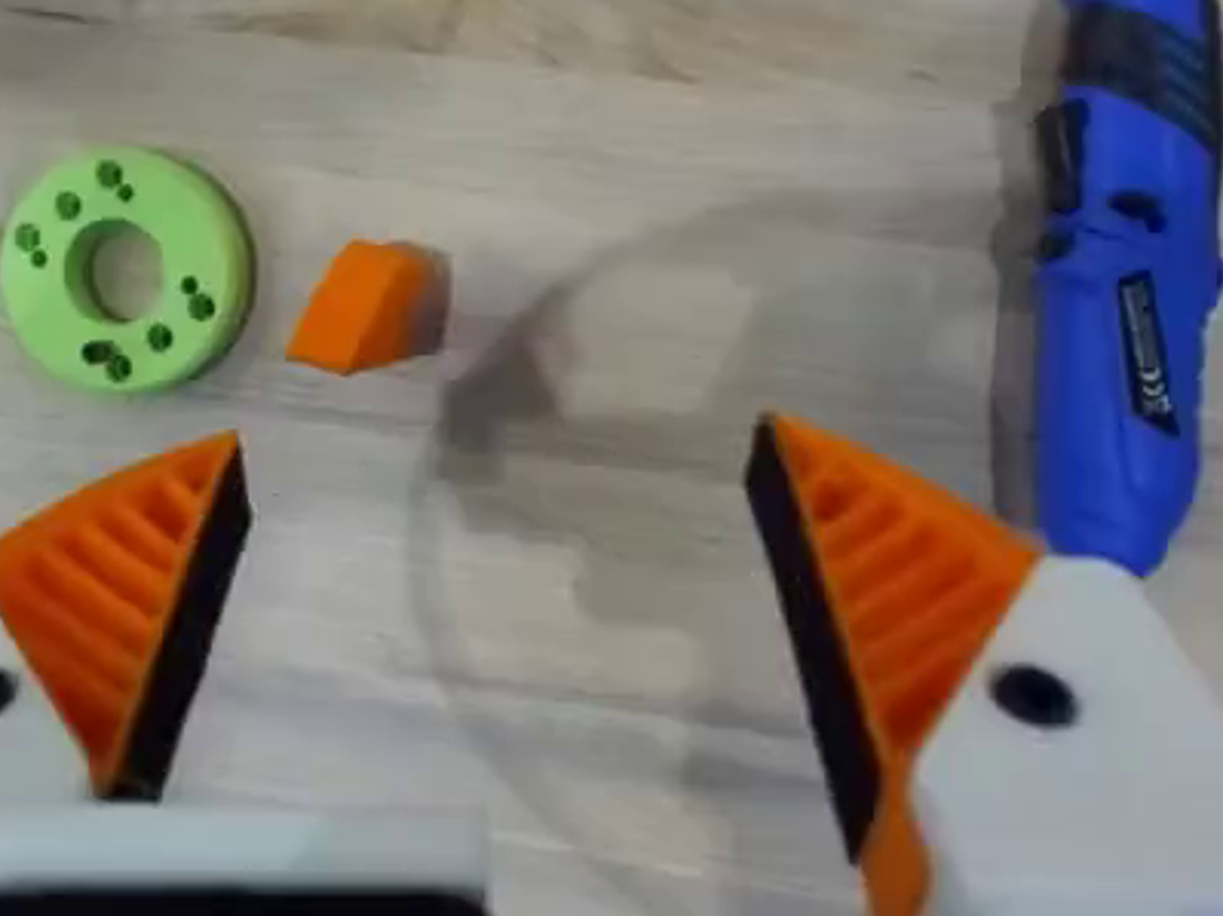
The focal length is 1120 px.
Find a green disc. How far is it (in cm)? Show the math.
Position in the image: (121, 188)
Edges: (1, 272), (249, 272)
Apparent size = 249 - 1 = 248 px
Real size: about 9.1 cm
Depth = focal length * real size / apparent size = 1120 * 9.1 / 248 = 41.1 cm
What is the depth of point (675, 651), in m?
0.41
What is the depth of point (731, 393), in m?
0.40
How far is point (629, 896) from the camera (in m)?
0.41
